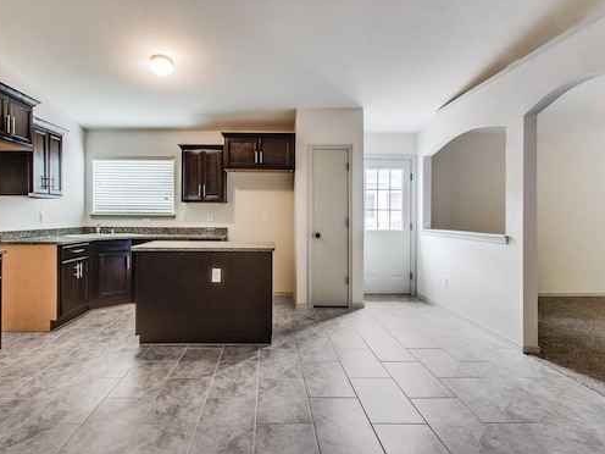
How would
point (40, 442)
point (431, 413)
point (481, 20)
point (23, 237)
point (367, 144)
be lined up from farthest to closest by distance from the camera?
1. point (367, 144)
2. point (23, 237)
3. point (481, 20)
4. point (431, 413)
5. point (40, 442)

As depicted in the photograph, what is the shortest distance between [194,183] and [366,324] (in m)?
3.28

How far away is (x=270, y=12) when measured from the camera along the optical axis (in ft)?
9.85

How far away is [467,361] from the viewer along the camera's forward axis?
122 inches

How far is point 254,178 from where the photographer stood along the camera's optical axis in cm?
534

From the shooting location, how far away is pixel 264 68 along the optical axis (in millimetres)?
3792

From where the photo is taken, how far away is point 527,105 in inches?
128

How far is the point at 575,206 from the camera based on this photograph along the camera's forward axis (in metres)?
5.69

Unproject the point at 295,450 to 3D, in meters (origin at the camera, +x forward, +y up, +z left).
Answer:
(1.82, -1.22, 0.05)

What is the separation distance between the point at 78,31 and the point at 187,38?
1.11 meters

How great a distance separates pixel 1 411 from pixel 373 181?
16.9ft

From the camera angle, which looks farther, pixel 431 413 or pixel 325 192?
pixel 325 192

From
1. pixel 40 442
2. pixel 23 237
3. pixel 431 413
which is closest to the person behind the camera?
pixel 40 442

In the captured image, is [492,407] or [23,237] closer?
[492,407]

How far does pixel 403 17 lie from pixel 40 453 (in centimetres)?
419

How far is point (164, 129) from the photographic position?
17.4ft

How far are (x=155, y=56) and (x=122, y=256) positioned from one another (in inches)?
109

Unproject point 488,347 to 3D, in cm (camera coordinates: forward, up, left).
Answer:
(347, -119, -183)

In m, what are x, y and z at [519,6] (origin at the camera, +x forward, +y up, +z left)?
(2.95, 1.91, -1.86)

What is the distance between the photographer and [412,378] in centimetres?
274

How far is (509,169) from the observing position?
355 centimetres

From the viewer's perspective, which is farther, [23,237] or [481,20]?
[23,237]

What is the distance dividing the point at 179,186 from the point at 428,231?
4053 mm
